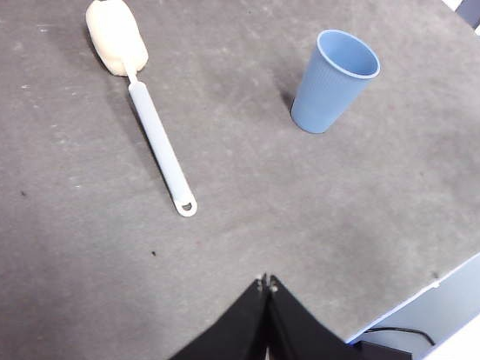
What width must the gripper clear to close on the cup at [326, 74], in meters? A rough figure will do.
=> 0.07
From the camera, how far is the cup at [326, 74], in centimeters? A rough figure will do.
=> 45
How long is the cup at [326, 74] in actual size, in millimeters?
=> 124
